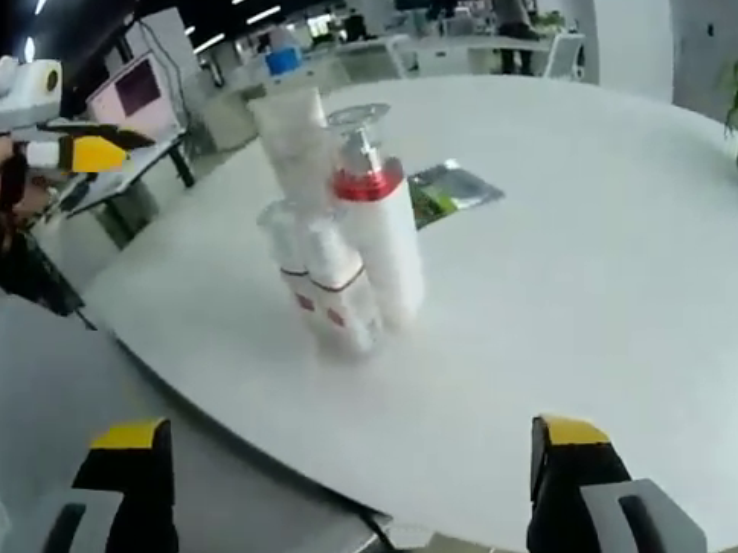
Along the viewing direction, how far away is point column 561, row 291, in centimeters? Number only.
24.6
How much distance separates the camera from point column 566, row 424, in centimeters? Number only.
8.2
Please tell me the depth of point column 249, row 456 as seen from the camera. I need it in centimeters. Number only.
20.8
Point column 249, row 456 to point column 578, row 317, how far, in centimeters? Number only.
28.4
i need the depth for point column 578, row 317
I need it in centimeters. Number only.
22.3
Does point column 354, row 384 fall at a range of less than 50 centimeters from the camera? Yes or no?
yes
